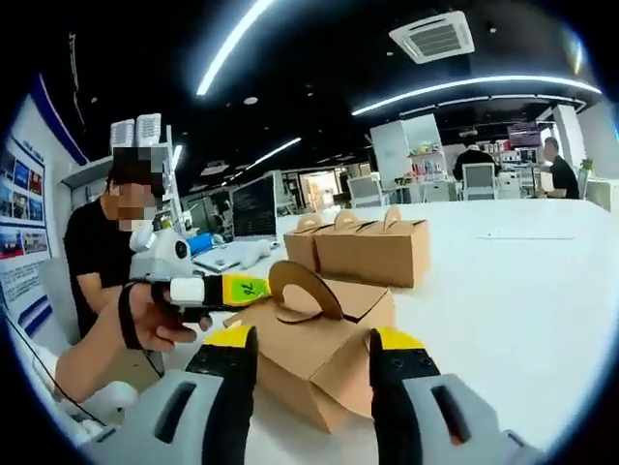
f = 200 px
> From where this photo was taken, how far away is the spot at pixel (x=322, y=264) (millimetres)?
407
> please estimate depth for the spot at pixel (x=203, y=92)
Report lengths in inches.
73.2
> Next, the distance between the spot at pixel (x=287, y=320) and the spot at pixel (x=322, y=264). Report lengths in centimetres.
28.5
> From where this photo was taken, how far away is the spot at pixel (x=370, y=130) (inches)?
191.5
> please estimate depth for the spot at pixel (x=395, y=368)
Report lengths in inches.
2.6
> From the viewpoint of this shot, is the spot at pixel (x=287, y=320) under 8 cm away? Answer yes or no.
No.
